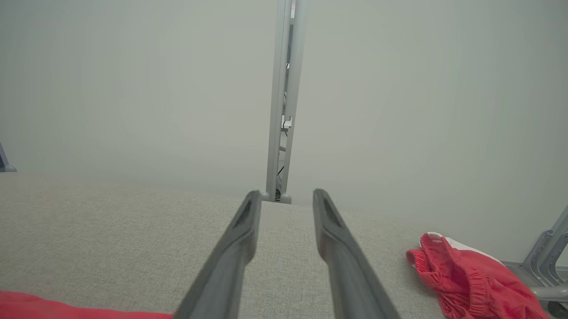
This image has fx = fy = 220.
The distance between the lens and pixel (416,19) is 54.4cm.
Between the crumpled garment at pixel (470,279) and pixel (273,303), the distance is 21.6cm.
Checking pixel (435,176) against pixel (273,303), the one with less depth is pixel (273,303).
